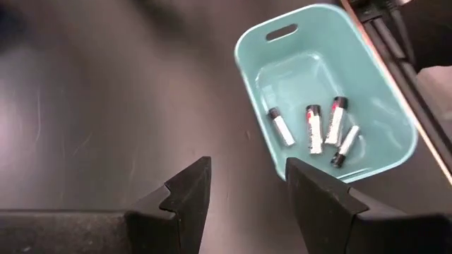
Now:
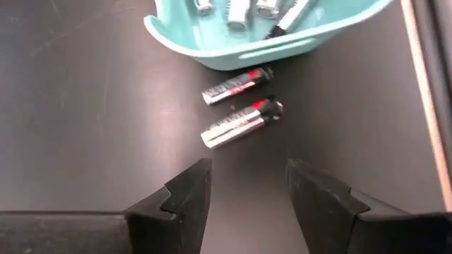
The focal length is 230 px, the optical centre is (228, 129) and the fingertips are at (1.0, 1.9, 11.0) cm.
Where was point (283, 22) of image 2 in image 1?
[342, 149]
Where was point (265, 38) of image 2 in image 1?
[331, 161]
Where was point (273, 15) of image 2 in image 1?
[336, 146]
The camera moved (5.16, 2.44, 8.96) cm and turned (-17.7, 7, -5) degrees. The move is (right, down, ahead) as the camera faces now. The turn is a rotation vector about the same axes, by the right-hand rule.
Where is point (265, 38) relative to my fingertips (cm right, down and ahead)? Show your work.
Match in image 1: (331, 161)
Lens distortion: small
Without the rotation = (331, 161) rotated by (17.7, -7, 5) degrees = (299, 97)
Disparity in y = 97 - 38 = 59 px
Pixels from centre = 97 - 129 = -32 px
Depth = (focal length · move down - pixels from centre · move ahead) / disparity = (230 · 2.44 - (-32) · 8.96) / 59 = (561.2 - (-286.72)) / 59 = 847.92 / 59 = 14.4 cm
Right of the camera = (x - centre x) · depth / focal length = (265 - 228) · 14.4 / 230 = 2.3 cm
Down from the camera = (y - centre y) · depth / focal length = (38 - 129) · 14.4 / 230 = -5.7 cm
Offset = (right, down, depth) - fingertips = (2.3, -5.7, 14.4) - (1.0, 1.9, 11.0) = (1.3, -7.6, 3.4) cm
Between the fingers? no
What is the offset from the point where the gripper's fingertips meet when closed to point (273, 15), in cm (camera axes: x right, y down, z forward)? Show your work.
Match in image 1: (336, 146)
Lens distortion: small
Without the rotation = (336, 146) rotated by (17.7, -7, 5) degrees = (306, 83)
Disparity in y = 83 - 15 = 68 px
Pixels from centre = 83 - 129 = -46 px
Depth = (focal length · move down - pixels from centre · move ahead) / disparity = (230 · 2.44 - (-46) · 8.96) / 68 = (561.2 - (-412.16)) / 68 = 973.36 / 68 = 14.3 cm
Right of the camera ≈ 2.9 cm
Down from the camera ≈ -7.2 cm
Offset = (right, down, depth) - fingertips = (2.9, -7.2, 14.3) - (1.0, 1.9, 11.0) = (1.9, -9.1, 3.3) cm
Between the fingers? no
